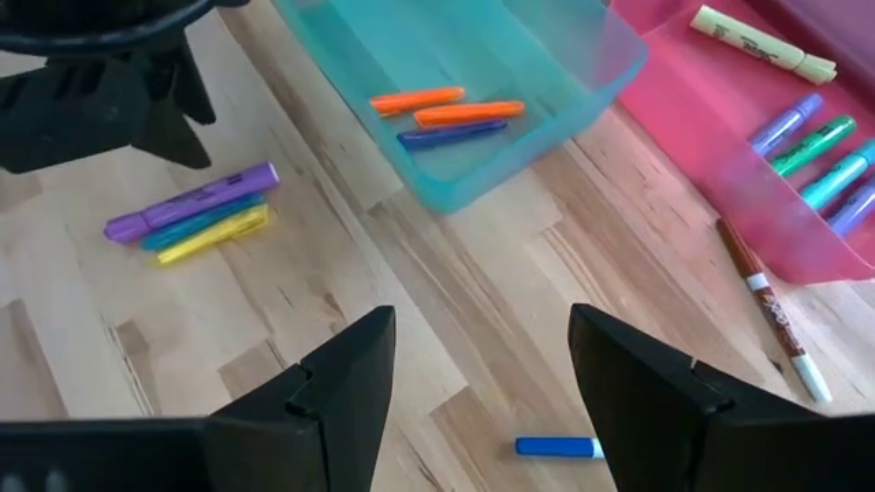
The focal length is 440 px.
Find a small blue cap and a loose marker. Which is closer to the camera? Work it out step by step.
Small blue cap: at (554, 447), depth ≈ 26.8 cm
Loose marker: at (766, 308), depth ≈ 30.4 cm
Comparison: 26.8 < 30.4
Closer to the camera: small blue cap
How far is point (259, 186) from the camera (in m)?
0.32
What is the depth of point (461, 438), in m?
0.28
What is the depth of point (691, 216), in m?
0.33
